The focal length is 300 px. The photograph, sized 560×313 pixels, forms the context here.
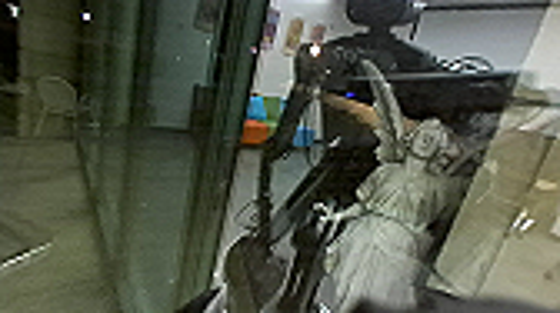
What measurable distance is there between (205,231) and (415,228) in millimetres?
689

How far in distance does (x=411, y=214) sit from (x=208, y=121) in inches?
28.09

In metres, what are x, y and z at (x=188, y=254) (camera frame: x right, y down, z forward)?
(-0.315, 0.341, 1.043)

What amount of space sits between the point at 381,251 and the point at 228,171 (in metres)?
0.563

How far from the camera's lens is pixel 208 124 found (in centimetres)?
85.2

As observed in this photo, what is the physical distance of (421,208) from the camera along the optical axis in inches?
39.10

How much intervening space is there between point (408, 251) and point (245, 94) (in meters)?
0.725

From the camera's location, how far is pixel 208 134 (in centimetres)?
85.2

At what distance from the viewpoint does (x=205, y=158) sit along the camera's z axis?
91.1 centimetres

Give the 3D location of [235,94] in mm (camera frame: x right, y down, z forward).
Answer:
(-120, -167, 815)

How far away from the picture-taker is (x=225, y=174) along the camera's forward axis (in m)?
0.905

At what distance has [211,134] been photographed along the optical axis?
0.851 metres

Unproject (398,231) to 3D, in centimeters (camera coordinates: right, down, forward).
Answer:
(39.1, 24.7, 99.0)

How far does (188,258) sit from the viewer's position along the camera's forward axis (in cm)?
104.7

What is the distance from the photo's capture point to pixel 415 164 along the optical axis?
100.0 centimetres

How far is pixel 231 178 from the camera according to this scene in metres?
0.924
